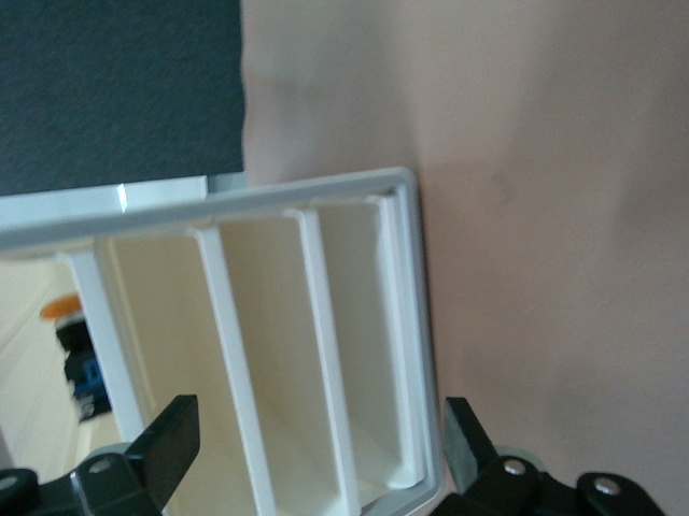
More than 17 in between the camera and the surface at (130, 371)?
No
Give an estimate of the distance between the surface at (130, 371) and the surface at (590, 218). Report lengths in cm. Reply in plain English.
Straight-line distance, the surface at (130, 371) to the surface at (590, 218): 25.8 cm.
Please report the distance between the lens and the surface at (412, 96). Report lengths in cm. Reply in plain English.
Relative to the camera, the surface at (412, 96) sits at a depth of 30.0 cm.
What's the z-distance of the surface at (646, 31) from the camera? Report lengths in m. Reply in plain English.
The surface at (646, 31) appears at a camera distance of 0.170 m.
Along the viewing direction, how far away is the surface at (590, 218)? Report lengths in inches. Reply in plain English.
The z-distance from the camera to the surface at (590, 218) is 8.1 in.
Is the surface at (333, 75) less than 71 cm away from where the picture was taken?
Yes
